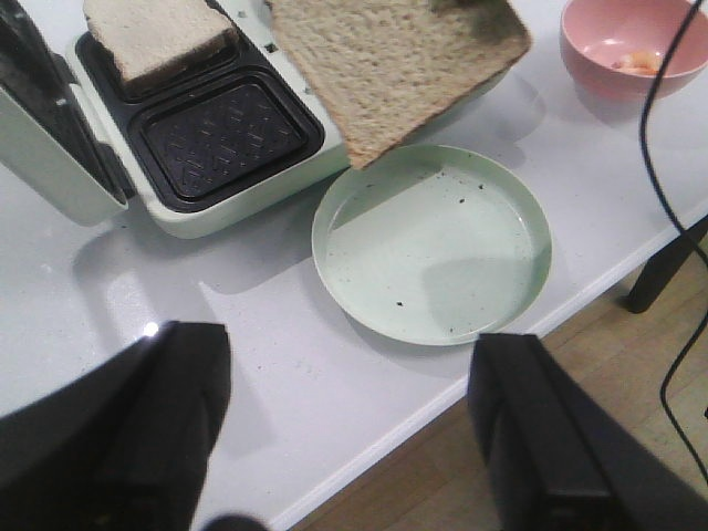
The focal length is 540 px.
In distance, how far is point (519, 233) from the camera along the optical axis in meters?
0.438

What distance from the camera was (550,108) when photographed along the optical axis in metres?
0.518

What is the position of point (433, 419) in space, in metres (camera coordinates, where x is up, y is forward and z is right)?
(-0.122, 0.371, 0.053)

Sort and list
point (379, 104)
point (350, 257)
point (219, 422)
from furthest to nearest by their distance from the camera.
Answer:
point (350, 257) → point (379, 104) → point (219, 422)

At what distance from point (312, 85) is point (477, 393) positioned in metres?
0.233

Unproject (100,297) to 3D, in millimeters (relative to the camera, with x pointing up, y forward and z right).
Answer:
(-44, 424, -198)

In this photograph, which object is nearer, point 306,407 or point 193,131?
point 306,407

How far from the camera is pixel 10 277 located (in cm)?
43.6

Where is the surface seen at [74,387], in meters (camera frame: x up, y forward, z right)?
(-0.022, 0.083, -0.043)

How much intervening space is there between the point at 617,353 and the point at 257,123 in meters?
1.069

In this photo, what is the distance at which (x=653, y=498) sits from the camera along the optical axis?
6.9cm

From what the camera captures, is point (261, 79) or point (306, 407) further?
point (261, 79)

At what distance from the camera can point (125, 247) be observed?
1.470 feet

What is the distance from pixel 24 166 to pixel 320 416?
0.768ft

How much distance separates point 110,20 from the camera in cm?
45.5

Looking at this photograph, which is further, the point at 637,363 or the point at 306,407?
the point at 637,363

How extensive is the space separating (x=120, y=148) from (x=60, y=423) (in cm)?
39.1

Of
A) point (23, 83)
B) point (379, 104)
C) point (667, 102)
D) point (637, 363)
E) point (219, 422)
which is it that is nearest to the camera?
point (219, 422)

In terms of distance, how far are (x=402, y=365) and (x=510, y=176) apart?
183 millimetres

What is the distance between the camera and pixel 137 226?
45.8 cm

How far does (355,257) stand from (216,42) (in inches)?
8.90

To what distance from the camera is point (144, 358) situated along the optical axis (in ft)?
0.307

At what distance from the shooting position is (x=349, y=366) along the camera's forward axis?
0.389m
